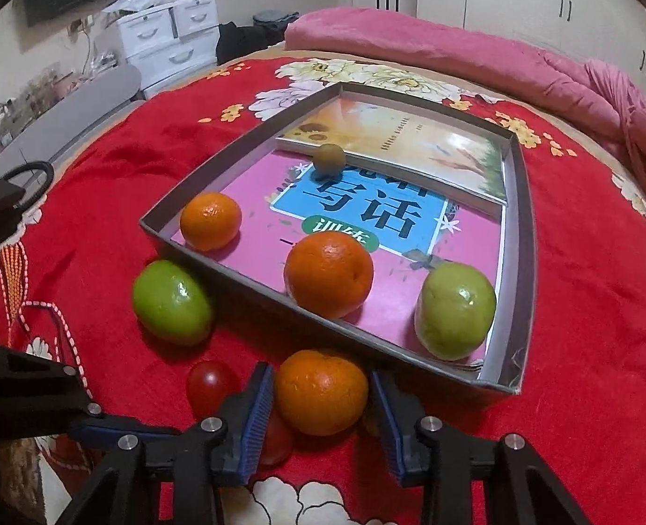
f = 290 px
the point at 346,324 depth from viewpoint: 14 centimetres
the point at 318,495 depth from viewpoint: 10 centimetres
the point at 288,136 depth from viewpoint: 25 centimetres
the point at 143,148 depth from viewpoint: 28 centimetres
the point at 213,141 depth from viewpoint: 27 centimetres
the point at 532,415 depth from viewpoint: 10 centimetres
